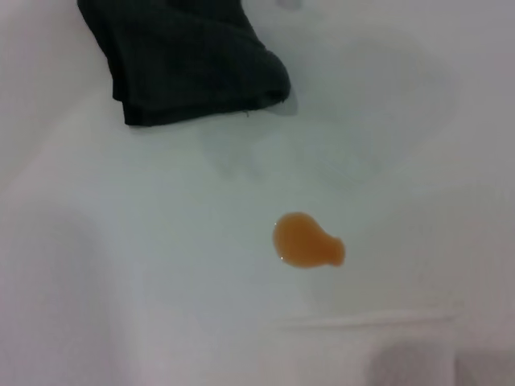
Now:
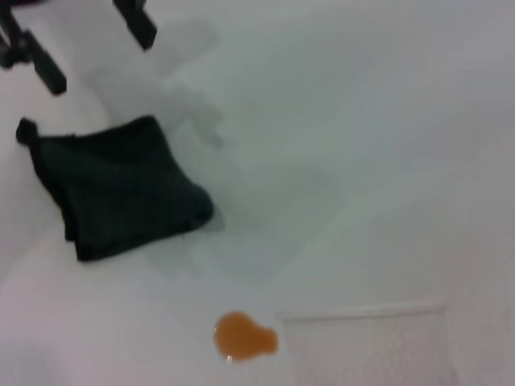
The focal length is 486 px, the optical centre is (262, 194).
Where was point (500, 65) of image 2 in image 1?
out of view
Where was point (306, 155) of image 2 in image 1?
[406, 34]
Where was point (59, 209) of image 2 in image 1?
[106, 59]
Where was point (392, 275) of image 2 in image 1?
[488, 199]
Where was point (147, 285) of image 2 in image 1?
[203, 165]
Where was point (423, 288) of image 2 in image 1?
out of view
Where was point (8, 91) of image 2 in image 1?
out of view
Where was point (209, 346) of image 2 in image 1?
[267, 245]
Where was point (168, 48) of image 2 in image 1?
out of view
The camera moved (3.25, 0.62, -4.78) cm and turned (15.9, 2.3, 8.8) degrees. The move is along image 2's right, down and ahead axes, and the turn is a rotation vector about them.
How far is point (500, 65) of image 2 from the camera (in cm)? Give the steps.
In image 1: out of view, so can't triangulate
Depth by eye ≈ 41.0 cm
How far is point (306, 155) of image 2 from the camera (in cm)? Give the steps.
In image 1: (406, 34)
Lens distortion: small
Corrected for the turn = (406, 34) rotated by (-15.9, -2.3, -8.8) degrees = (363, 158)
Parallax in x = 363 - 306 = 57 px
Pixels from centre = 363 - 262 = 101 px
Depth = (focal length × move right - pixels from centre × move ahead) / parallax = (486 × 3.25 - 101 × (-4.78)) / 57 = (1579.5 - (-482.78)) / 57 = 2062.28 / 57 = 36.2 cm
